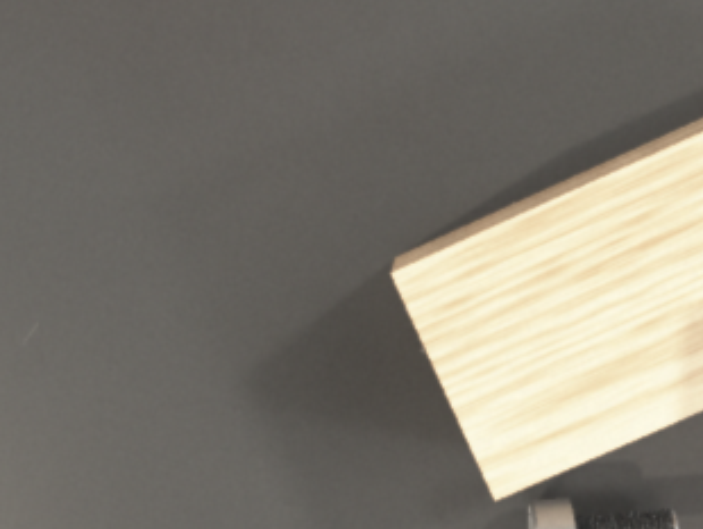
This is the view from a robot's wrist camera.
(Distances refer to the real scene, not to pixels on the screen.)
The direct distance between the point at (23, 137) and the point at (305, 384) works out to 7 cm.
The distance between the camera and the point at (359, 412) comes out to 21 cm.
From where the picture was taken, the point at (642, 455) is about 20 cm away.
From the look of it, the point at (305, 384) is 21 cm from the camera.
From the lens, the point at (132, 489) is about 21 cm away.
